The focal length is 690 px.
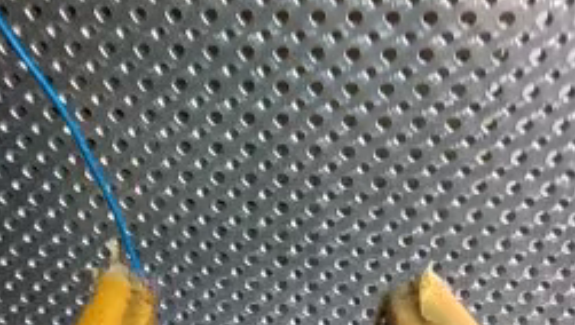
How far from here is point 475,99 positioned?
40.0 centimetres

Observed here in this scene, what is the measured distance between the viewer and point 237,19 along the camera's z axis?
0.386 m

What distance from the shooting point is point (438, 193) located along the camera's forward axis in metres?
0.427

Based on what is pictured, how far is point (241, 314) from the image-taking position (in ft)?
1.563

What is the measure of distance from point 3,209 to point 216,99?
0.165m

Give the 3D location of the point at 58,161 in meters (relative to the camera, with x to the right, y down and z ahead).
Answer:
(-0.144, -0.001, 0.431)

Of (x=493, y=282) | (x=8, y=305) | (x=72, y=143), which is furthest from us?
(x=8, y=305)

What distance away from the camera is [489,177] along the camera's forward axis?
42.1 cm

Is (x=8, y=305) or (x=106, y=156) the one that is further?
(x=8, y=305)

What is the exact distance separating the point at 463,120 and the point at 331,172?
3.29 inches

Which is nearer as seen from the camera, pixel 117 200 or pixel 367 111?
pixel 367 111

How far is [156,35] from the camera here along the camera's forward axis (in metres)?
0.394

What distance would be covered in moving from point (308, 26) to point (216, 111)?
74 millimetres

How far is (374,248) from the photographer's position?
1.466 ft

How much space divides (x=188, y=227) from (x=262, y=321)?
0.088m

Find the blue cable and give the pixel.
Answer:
(42,83)

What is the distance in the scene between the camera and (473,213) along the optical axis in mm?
435

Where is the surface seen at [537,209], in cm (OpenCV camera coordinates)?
(15.2, 2.9, 42.8)
